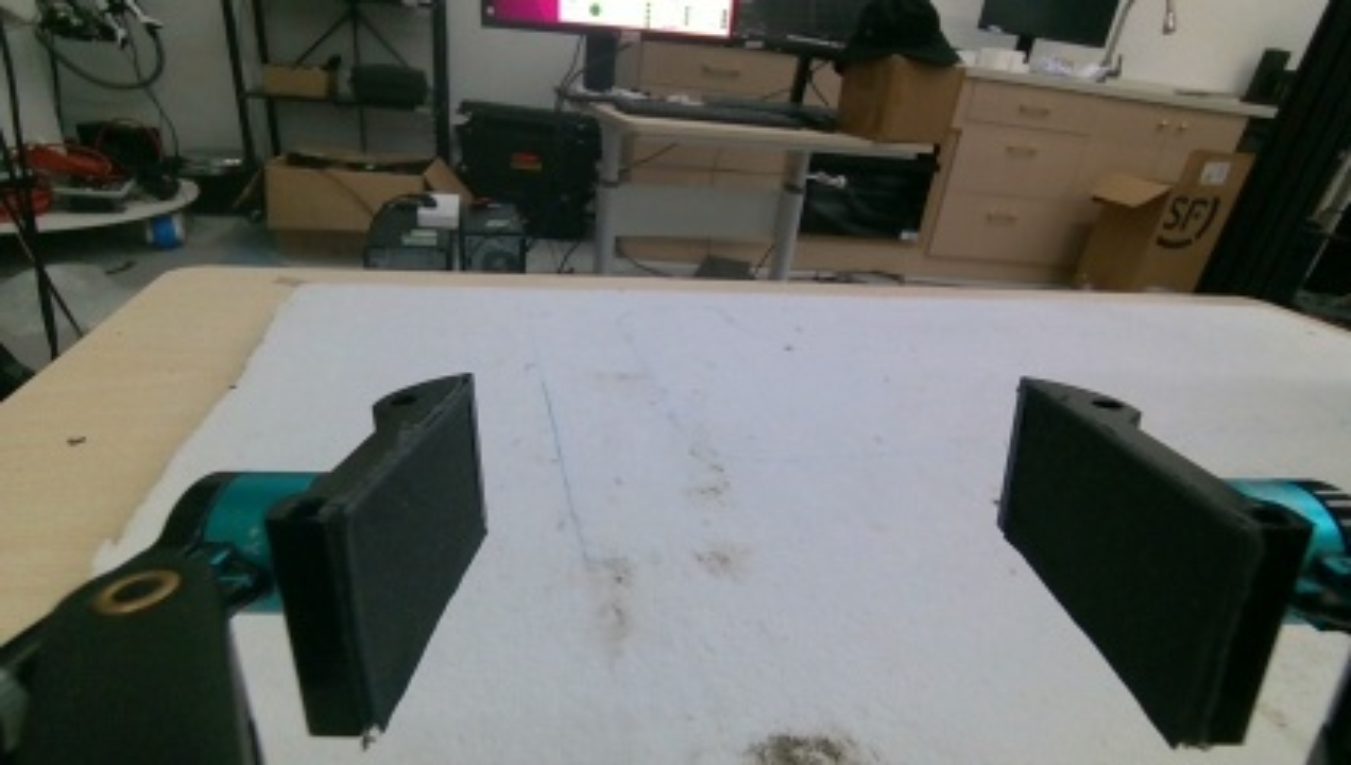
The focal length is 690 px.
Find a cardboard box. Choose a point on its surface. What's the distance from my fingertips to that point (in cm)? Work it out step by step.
Where the fingertips would meet: pixel (734, 428), depth ≈ 11.4 cm
Cardboard box: pixel (896, 94), depth ≈ 155.5 cm
Forward = object depth - fingertip depth = 155.5 - 11.4 = 144.1 cm
Right of the fingertips ≈ 48.9 cm
Down from the fingertips ≈ -65.8 cm
Straight-line distance = √(forward² + right² + down²) = √(144.1² + 48.9² + (-65.8)²) = 165.8 cm
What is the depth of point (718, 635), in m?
0.202
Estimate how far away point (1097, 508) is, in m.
0.084
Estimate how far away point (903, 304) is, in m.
0.505
